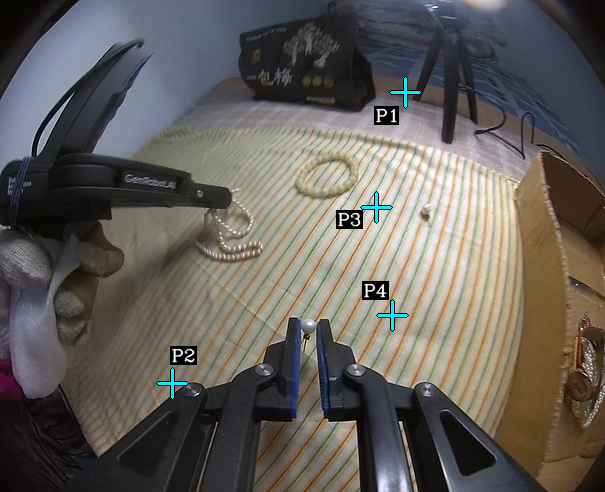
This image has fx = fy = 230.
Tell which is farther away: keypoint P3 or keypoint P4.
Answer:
keypoint P3
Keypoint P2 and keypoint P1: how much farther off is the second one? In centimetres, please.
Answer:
15.2
